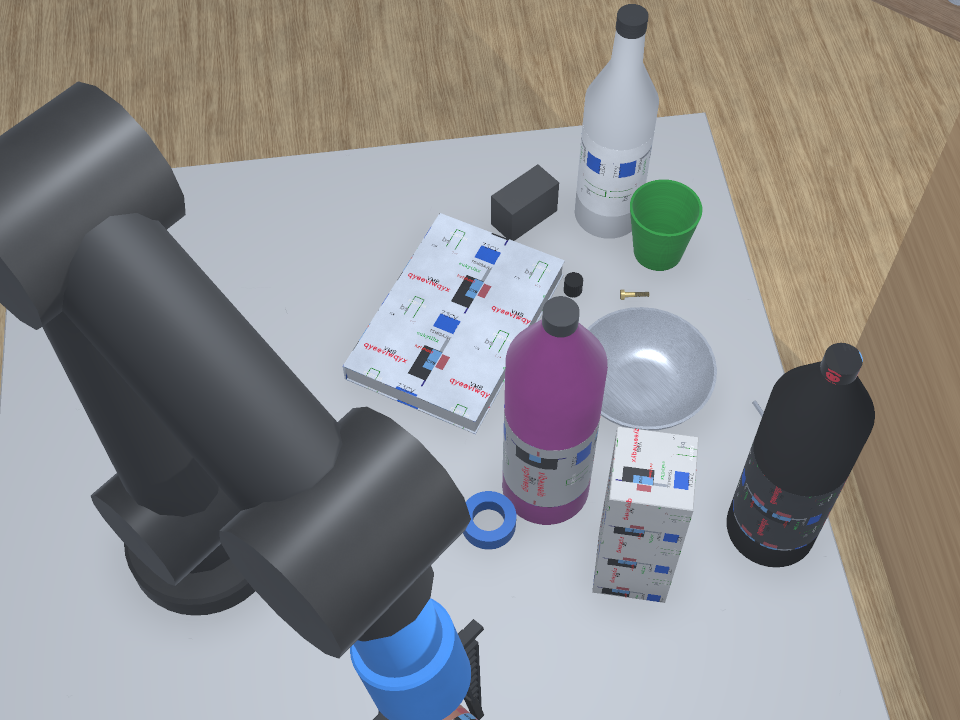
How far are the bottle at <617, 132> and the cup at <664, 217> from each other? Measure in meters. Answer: 0.16 metres
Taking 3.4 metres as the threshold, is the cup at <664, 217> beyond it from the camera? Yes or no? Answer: No
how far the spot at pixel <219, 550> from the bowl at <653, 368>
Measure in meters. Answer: 0.49 metres
